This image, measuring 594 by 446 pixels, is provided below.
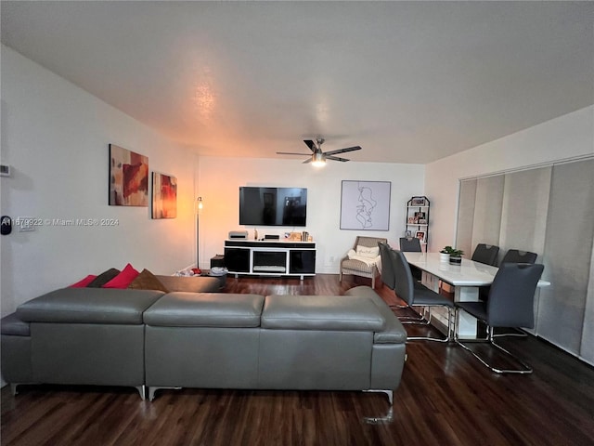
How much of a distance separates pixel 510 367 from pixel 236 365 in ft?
8.13

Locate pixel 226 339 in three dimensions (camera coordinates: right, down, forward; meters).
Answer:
(-0.46, 0.76, 1.63)

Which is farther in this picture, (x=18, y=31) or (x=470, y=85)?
(x=470, y=85)

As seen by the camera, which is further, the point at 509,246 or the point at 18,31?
the point at 509,246

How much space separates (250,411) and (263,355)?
38 cm

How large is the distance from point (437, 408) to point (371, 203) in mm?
4238

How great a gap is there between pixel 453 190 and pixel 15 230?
5.71 metres

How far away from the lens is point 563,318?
2.65m

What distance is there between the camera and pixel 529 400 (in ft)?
6.20

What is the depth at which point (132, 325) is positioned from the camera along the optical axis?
1.61m

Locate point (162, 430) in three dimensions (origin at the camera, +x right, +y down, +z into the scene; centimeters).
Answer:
(-80, 124, 149)

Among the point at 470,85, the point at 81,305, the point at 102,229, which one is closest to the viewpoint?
the point at 81,305

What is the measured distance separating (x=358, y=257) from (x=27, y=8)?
4.96 m

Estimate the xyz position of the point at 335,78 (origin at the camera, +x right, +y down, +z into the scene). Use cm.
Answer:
(32, -120, 209)

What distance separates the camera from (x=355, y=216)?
5.58 meters

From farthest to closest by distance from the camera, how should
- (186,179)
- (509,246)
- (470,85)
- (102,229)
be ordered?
(186,179)
(509,246)
(102,229)
(470,85)

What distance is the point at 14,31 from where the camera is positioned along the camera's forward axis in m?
1.63

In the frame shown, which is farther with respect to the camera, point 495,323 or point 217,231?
point 217,231

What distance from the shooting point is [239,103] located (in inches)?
103

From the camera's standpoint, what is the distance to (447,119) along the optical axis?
9.57 feet

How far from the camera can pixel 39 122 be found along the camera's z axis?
2.06 m

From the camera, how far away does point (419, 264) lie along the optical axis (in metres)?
3.13

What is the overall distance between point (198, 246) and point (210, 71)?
4153 millimetres
